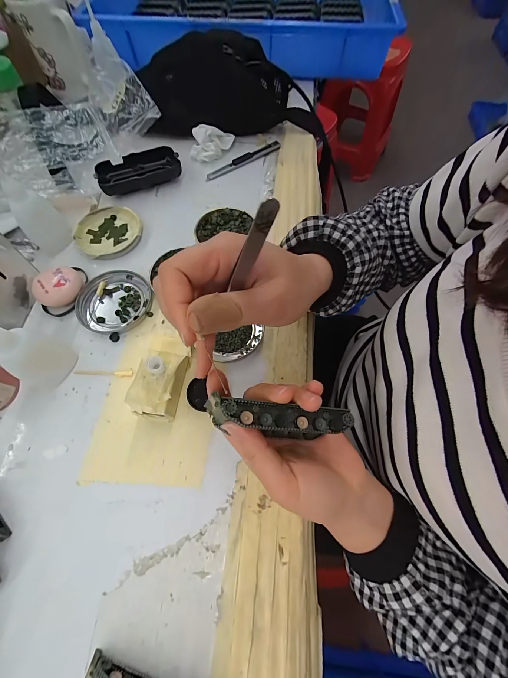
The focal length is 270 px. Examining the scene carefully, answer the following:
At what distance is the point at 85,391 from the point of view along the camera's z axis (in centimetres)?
27.1

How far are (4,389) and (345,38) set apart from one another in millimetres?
676

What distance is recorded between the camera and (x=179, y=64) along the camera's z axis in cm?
39.1

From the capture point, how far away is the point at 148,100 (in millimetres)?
392

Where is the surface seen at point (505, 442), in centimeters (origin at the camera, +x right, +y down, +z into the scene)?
(14.7, 6.0, 16.0)

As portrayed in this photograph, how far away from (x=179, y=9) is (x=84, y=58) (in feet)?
1.242

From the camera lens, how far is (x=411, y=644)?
0.214m

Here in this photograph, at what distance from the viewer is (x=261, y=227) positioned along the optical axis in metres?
0.133

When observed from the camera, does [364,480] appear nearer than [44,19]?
Yes

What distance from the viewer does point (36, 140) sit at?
0.374 m

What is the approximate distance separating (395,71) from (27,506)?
6.129 ft

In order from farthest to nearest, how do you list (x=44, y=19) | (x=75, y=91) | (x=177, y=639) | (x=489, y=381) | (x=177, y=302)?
(x=75, y=91)
(x=44, y=19)
(x=177, y=639)
(x=489, y=381)
(x=177, y=302)

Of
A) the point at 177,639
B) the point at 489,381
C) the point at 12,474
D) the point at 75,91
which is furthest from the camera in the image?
the point at 75,91

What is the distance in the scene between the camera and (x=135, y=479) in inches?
9.45

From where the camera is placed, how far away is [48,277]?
0.298 metres

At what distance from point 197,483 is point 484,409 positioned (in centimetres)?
22.1

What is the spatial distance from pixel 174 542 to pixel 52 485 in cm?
11.7

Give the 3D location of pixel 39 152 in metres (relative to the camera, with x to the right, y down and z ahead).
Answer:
(-0.292, -0.255, 0.375)

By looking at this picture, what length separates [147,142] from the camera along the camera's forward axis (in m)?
0.435

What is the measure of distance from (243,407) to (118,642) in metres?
0.198

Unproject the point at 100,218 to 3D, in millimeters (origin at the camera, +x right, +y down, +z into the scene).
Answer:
(-204, -160, 364)

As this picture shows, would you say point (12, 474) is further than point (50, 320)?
No

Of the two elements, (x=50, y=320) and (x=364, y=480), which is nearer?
(x=364, y=480)
